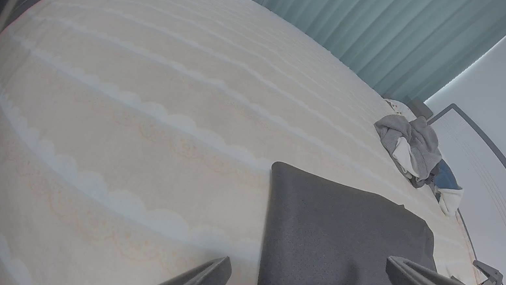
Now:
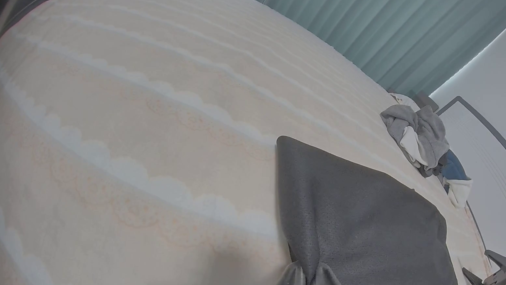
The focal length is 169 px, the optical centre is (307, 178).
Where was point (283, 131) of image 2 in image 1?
[276, 155]
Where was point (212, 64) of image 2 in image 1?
[206, 80]
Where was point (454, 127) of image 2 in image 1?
[448, 135]
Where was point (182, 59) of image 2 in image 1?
[176, 74]
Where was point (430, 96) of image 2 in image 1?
[425, 102]
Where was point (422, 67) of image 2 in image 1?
[418, 74]
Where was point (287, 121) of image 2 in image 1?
[280, 142]
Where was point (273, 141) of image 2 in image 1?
[267, 167]
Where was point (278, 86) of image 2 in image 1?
[272, 102]
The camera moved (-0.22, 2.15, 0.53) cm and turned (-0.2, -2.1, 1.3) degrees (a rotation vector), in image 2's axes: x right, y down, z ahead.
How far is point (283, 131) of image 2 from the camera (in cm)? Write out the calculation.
Same point in image 1: (276, 155)
Lens distortion: small
With the camera's turn undone = (276, 155) rotated by (0.2, 2.1, -1.3) degrees = (282, 155)
Parallax in y = 155 - 131 = 24 px
Pixels from centre = 155 - 178 = -23 px
Depth = (focal length * move down - pixels from centre * move ahead) / parallax = (169 * 2.15 - (-23) * 0.53) / 24 = (363.35 - (-12.19)) / 24 = 375.54 / 24 = 15.6 cm
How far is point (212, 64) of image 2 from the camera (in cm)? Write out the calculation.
Same point in image 1: (206, 80)
Lens distortion: too large to triangulate
Depth ~ 15.5 cm
